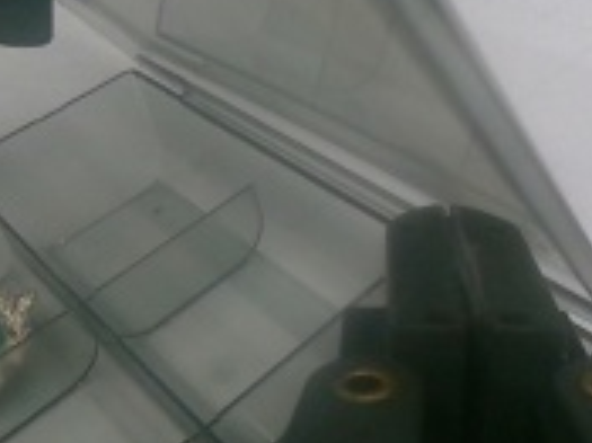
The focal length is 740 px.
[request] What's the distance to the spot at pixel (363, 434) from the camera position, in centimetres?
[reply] 6.5 centimeters
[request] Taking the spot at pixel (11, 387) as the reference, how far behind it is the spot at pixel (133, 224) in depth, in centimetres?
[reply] 4.4 centimeters
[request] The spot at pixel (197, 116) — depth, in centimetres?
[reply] 23.4 centimeters
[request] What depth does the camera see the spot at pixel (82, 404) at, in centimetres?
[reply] 20.9 centimeters
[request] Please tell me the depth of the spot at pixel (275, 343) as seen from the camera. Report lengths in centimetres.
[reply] 21.0 centimeters
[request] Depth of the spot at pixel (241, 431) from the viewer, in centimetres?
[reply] 19.1 centimeters
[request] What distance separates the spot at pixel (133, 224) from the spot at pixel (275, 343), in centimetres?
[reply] 7.9 centimeters
